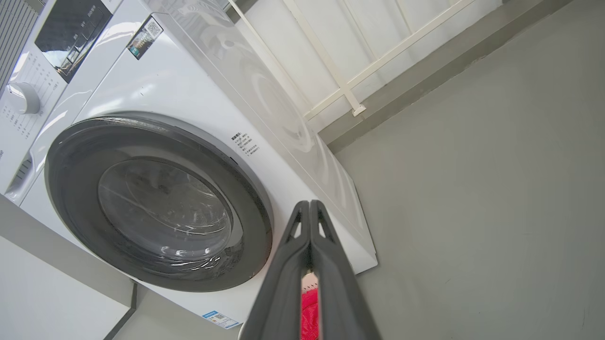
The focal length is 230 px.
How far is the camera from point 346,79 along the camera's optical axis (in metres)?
1.210

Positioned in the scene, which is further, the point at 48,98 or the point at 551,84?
the point at 551,84

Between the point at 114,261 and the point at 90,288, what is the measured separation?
118.7cm

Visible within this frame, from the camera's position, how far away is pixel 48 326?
1.241 metres

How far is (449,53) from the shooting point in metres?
1.039

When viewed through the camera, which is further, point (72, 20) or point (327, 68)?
point (327, 68)

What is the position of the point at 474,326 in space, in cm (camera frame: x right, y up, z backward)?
(30.6, -27.3, -37.8)

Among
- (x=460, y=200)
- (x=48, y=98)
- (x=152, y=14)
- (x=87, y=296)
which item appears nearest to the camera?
(x=152, y=14)

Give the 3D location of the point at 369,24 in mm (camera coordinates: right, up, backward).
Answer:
(348, 697, -1092)

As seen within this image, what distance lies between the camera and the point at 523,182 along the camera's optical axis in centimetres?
48.9

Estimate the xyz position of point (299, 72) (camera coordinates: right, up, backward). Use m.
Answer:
(0.010, 0.505, -1.193)

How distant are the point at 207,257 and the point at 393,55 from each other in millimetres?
1105

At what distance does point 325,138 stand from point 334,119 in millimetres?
149

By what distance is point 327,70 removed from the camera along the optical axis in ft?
3.863

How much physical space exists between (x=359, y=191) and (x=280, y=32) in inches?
33.45

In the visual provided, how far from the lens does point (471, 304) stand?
40.3cm

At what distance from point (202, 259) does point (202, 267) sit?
0.021m

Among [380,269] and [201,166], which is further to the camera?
[380,269]

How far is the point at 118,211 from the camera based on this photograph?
0.548 meters

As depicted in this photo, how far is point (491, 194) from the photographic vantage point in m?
0.523

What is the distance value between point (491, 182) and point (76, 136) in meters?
0.869

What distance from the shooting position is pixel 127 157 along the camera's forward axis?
434 millimetres

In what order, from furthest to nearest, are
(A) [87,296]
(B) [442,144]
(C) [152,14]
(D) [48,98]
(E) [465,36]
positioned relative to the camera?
(A) [87,296] → (E) [465,36] → (B) [442,144] → (D) [48,98] → (C) [152,14]
